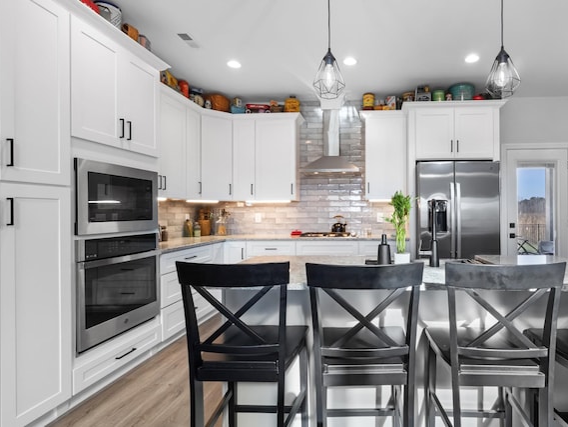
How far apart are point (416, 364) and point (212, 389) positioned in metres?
1.45

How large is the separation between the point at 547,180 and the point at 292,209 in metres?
3.37

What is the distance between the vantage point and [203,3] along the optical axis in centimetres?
289

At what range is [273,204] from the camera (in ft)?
17.7

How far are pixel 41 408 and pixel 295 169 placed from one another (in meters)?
3.72

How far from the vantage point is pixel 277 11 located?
9.87 ft

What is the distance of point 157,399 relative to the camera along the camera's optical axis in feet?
8.14

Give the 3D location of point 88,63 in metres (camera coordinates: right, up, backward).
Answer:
(-1.23, 0.94, -2.40)

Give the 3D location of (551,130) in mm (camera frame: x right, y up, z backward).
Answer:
(3504, 1087, -5208)

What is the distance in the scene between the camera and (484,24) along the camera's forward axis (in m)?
3.26

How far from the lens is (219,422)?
2204 millimetres

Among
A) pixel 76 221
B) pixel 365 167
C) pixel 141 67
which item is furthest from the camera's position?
pixel 365 167

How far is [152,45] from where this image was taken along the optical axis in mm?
3622

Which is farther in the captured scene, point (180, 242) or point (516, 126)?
point (516, 126)

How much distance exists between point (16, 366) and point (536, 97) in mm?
6132

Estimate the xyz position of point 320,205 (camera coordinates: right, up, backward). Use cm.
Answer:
(50, 11, -537)

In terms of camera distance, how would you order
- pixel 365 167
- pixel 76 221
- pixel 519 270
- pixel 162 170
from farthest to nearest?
pixel 365 167 > pixel 162 170 > pixel 76 221 > pixel 519 270

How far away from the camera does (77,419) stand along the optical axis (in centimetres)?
222

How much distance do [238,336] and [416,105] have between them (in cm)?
386

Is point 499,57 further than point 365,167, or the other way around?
point 365,167

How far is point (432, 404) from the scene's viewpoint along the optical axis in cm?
170

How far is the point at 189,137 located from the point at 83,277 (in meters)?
2.55
